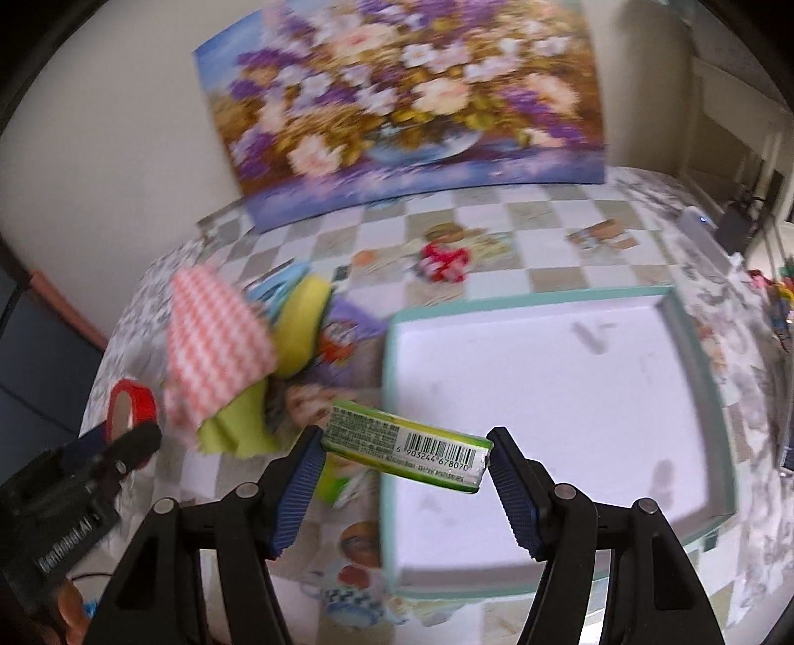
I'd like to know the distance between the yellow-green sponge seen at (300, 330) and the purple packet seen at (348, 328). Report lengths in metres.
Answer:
0.043 m
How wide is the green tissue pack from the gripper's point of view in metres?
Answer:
0.020 m
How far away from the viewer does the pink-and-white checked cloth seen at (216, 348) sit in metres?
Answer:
0.212 m
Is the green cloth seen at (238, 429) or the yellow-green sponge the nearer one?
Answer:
the green cloth
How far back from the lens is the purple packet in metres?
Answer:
0.266 m
